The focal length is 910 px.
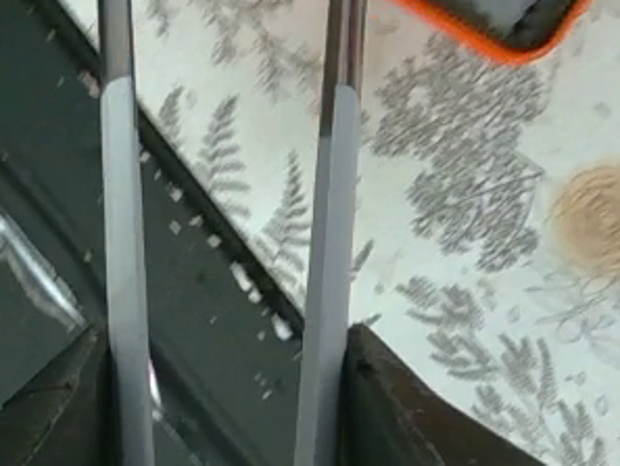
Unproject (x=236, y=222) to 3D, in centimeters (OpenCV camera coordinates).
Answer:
(-2.8, -0.4, 33.2)

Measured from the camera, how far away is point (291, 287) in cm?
33.7

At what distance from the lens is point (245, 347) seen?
34.3 centimetres

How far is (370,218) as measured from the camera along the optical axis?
32.9 cm

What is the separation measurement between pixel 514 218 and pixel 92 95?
0.158 metres

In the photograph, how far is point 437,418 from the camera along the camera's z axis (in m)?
0.101

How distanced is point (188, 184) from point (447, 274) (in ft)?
0.328

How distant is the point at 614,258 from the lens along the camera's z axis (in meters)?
0.327

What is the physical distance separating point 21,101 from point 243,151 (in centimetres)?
8.4

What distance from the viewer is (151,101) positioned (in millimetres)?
324

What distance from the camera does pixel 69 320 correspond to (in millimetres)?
342

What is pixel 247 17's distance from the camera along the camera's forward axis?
12.39 inches

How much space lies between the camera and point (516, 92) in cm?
31.5

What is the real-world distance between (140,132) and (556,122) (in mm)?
146

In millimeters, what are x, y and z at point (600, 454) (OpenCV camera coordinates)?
(106, 82, 345)

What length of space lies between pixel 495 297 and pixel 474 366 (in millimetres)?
27

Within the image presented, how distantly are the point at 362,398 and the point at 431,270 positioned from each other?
22.6 centimetres

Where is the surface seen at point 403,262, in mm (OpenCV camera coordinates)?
(33, 11, 332)
